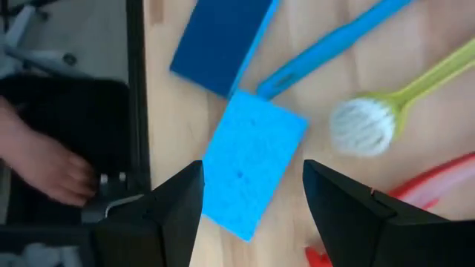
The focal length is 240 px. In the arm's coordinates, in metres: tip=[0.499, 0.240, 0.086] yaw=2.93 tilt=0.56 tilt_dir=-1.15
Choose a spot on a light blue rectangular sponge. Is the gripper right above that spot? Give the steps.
Light blue rectangular sponge: at (252, 174)
Where the gripper would land: (286, 166)
Offset right in the picture ~ -0.026 m
Offset up in the picture ~ -0.007 m
Picture right, in the arm's axes = (cos(yaw), sin(yaw)) = (cos(2.93), sin(2.93)) = (-0.978, 0.210)
Picture up, in the arm's axes = (-sin(yaw), cos(yaw)) = (-0.210, -0.978)
Move = offset right * picture right + offset up * picture up = -0.026 * (-0.978, 0.210) + (-0.007) * (-0.210, -0.978) = (0.027, 0.001) m
Target = tip + move = (0.499, 0.240) + (0.027, 0.001) = (0.526, 0.241) m
Length of the move = sqrt(0.027**2 + 0.001**2) = 0.027 m
Lined up (within 0.02 m)? 0.027 >= 0.02, so no
